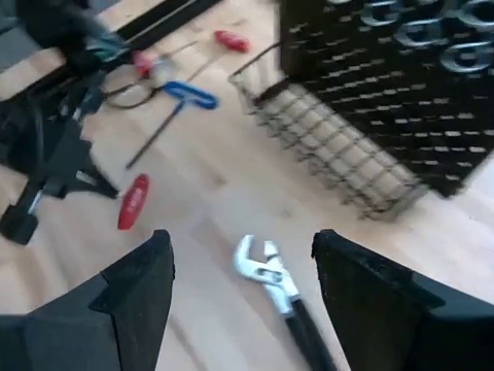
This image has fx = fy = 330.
(1) Does the pliers at (275, 283) appear on the left or right relative to the tool tip? Use a full sentence.
Solution: With respect to the fingers, the pliers at (275, 283) is located on the right.
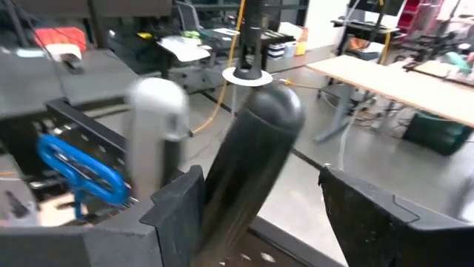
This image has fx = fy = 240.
(2) Does the blue-handled T-key appear on the left or right relative to the tool tip? Use a full sentence.
Solution: With respect to the fingers, the blue-handled T-key is located on the left.
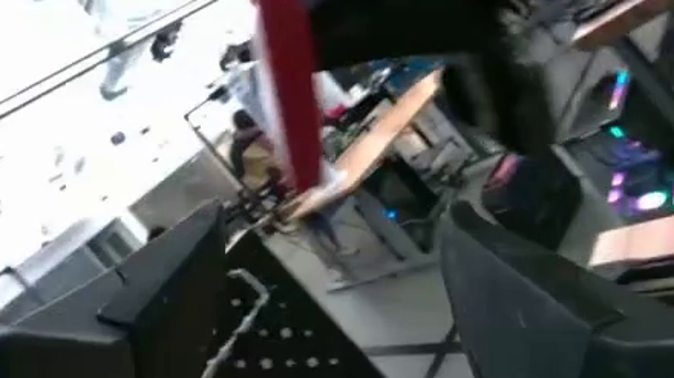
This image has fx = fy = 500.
(3) Does the red handle at (285, 69) appear on the left or right relative to the tool tip? Use a full sentence.
Solution: With respect to the fingers, the red handle at (285, 69) is located on the left.
